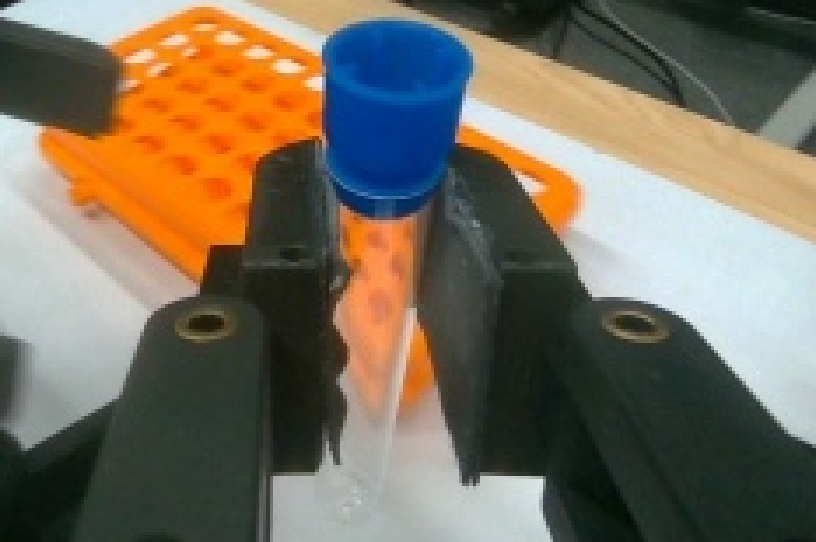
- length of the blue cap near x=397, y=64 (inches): 0.8
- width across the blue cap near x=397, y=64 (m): 0.013
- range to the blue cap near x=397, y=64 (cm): 8.0
